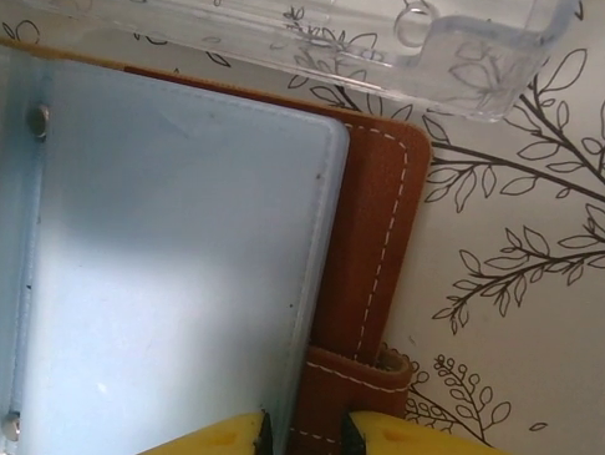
Report the depth value at the spot at pixel (539, 180). Use a full sentence.
The depth of the spot at pixel (539, 180) is 8.2 cm.

how far is it the spot at pixel (97, 158) to the spot at pixel (184, 182)
Use a full sentence.
The distance of the spot at pixel (97, 158) from the spot at pixel (184, 182) is about 1.8 cm.

Depth to the spot at pixel (370, 383), please. Use a full sentence.
The scene depth at the spot at pixel (370, 383) is 8.6 cm.

distance from camera to the spot at pixel (184, 182)? Use a full sentence.
In camera coordinates, the spot at pixel (184, 182) has a depth of 8.2 cm.

What's the z-distance of the spot at pixel (97, 158) from the camera? Use a full sentence.
The camera is separated from the spot at pixel (97, 158) by 8.6 cm.

how far is the spot at pixel (539, 180) from the spot at pixel (370, 383) in real life
Use a full sentence.
The real-world distance between the spot at pixel (370, 383) and the spot at pixel (539, 180) is approximately 4.6 cm.

Checking: how far is the spot at pixel (260, 202) from my camera right now? Use a full sentence.
In camera coordinates, the spot at pixel (260, 202) has a depth of 7.9 cm.

